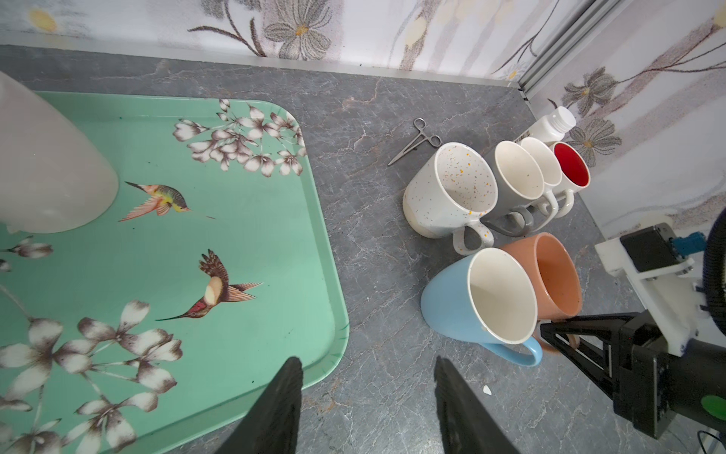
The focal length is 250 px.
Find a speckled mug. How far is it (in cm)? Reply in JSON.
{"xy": [452, 174], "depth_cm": 34.8}
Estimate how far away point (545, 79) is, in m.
0.65
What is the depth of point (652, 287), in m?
0.21
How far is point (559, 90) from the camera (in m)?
0.63
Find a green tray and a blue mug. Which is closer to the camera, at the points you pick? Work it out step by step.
Green tray: pixel (112, 262), depth ≈ 21.9 cm
Blue mug: pixel (495, 284), depth ≈ 27.2 cm
Comparison: 21.9 < 27.2
Closer to the camera: green tray
